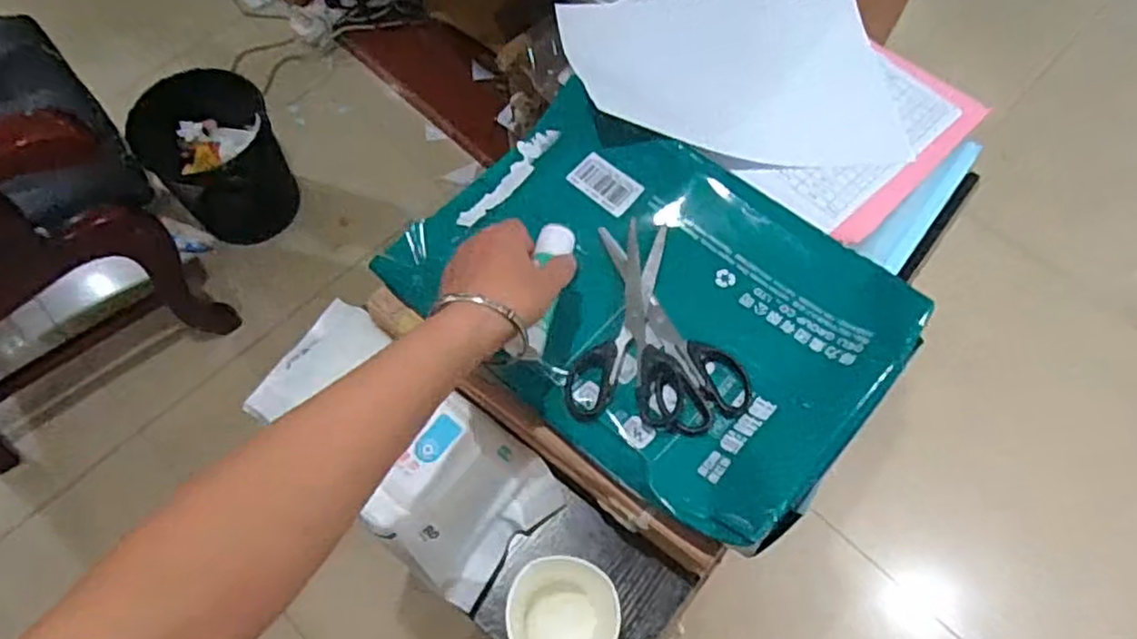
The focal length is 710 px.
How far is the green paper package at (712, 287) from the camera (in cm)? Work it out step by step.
Opposite edges: (474, 180), (844, 451)
Actual size: about 34.3 cm
Size in the image = sqrt((844 - 474)^2 + (451 - 180)^2) = 459 px
Distance = focal length * actual size / size in the image = 710 * 34.3 / 459 = 53.1 cm
